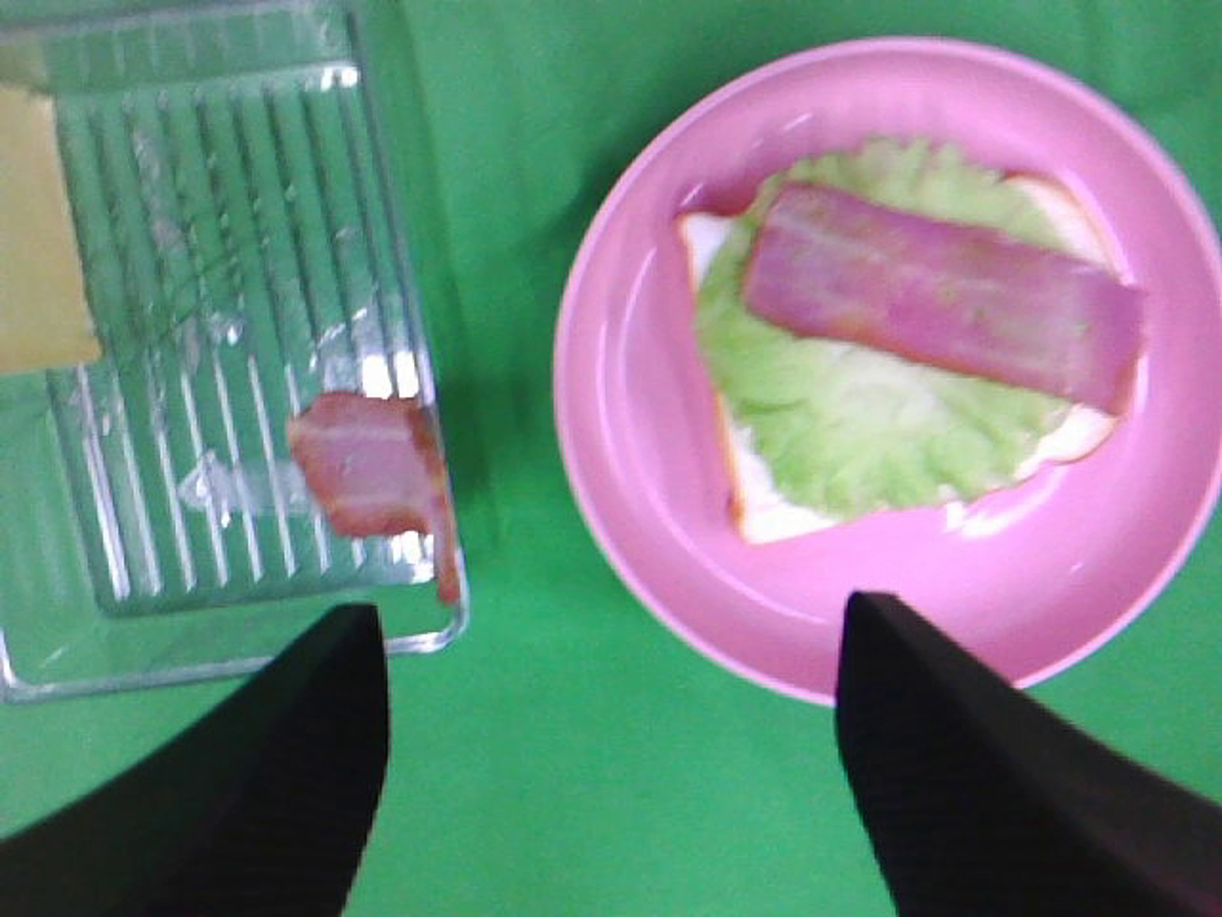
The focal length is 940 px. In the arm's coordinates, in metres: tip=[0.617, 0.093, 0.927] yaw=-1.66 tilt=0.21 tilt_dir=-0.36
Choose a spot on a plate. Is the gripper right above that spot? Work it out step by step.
Plate: pixel (1037, 572)
Where the gripper would land: (565, 432)
Error right in the image: about 0.159 m
Error up in the image: about -0.048 m
Image right, in the arm's axes = (cos(yaw), sin(yaw)) = (cos(-1.66), sin(-1.66)) = (-0.089, -0.996)
Image up, in the arm's axes = (-sin(yaw), cos(yaw)) = (0.996, -0.089)
Move = error right * image right + error up * image up = 0.159 * (-0.089, -0.996) + (-0.048) * (0.996, -0.089) = (-0.062, -0.154) m
Goal = tip + move = (0.617, 0.093) + (-0.062, -0.154) = (0.555, -0.061) m
Distance to move = sqrt((-0.062)^2 + (-0.154)^2) = 0.166 m
Lined up (within 0.02 m)? 0.166 >= 0.02, so no
